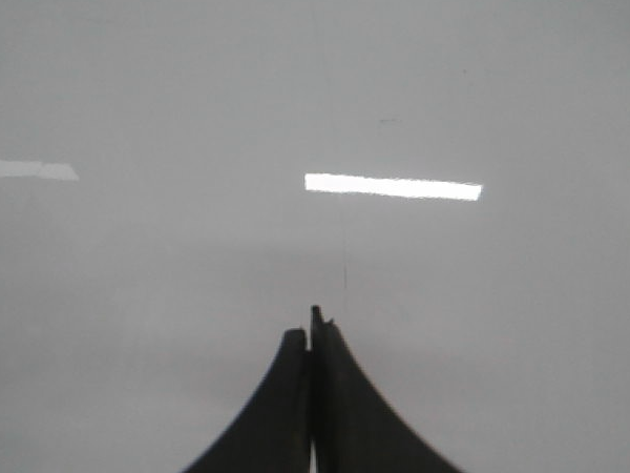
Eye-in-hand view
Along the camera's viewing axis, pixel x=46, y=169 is 12.8 in out.
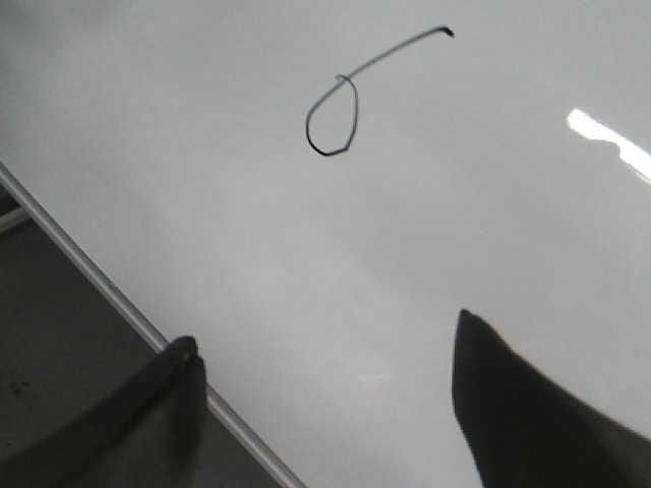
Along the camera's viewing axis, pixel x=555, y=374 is 11.9 in out.
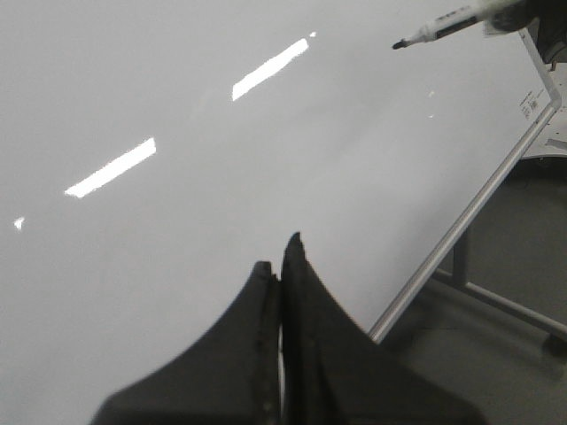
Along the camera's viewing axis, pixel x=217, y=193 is 15.0 in out.
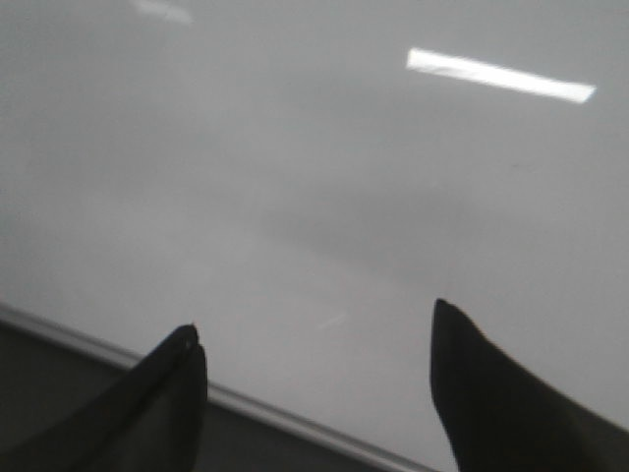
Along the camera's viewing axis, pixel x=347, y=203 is 13.1 in out.
